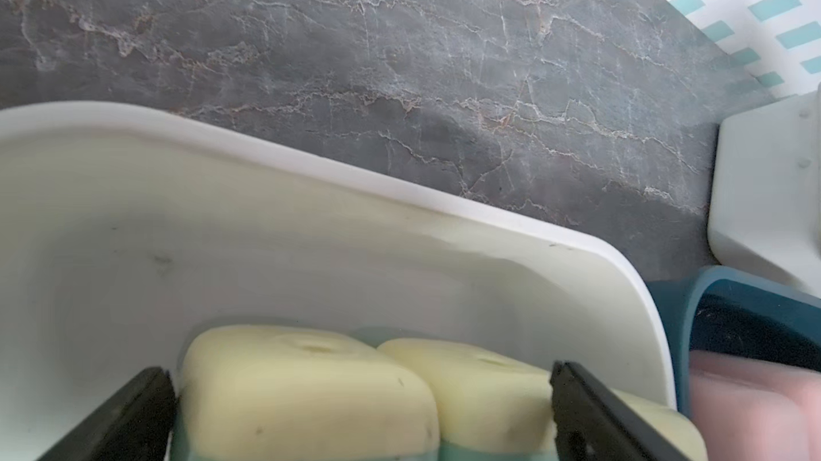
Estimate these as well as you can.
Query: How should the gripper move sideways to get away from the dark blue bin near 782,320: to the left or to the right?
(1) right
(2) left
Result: 2
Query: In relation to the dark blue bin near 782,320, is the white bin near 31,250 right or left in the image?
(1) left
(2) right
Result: 1
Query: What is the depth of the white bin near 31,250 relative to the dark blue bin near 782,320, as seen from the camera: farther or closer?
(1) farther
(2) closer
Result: 2
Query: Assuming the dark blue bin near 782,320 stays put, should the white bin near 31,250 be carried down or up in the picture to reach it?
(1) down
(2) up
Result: 1
